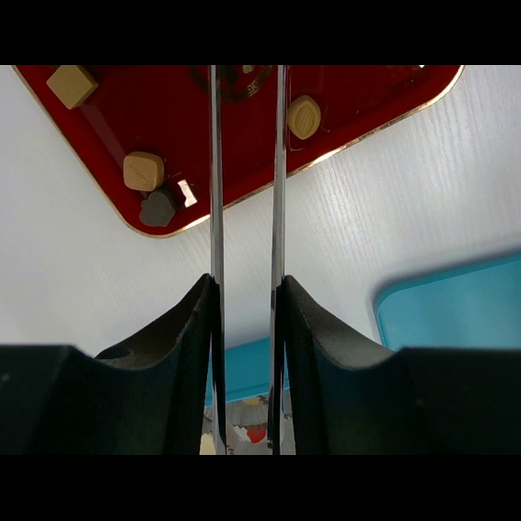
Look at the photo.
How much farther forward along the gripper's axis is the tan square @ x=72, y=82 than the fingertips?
Approximately 138 millimetres.
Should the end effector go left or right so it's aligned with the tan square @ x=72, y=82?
Left.
